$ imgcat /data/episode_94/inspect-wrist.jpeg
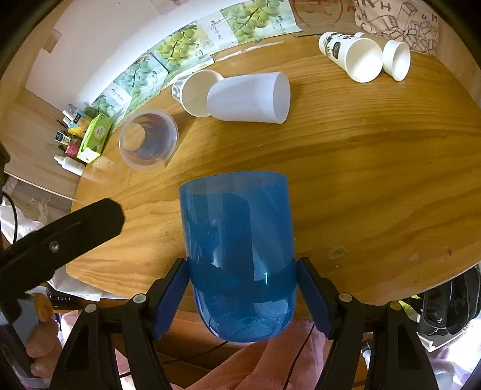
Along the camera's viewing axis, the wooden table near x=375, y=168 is 146mm out.
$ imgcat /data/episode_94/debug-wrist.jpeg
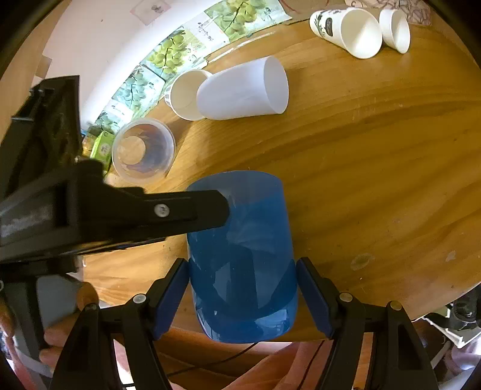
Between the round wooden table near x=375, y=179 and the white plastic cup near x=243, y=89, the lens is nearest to the round wooden table.
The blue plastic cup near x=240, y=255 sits 93mm from the camera.
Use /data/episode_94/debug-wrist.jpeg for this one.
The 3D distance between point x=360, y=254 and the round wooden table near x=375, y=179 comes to 57mm.
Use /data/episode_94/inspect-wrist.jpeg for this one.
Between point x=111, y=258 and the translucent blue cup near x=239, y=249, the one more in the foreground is the translucent blue cup near x=239, y=249.
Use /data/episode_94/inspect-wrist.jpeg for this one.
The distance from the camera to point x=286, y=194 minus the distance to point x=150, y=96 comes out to -259mm.
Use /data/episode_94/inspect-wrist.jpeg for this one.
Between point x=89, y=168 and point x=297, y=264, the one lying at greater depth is point x=89, y=168.
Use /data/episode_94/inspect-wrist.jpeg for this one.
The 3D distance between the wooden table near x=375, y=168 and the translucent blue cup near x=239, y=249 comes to 158mm.
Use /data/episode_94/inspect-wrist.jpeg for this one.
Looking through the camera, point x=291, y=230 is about 107mm away.
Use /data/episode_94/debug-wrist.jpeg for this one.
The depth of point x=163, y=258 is 207mm.
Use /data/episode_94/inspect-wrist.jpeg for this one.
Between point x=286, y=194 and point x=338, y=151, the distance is 107mm.
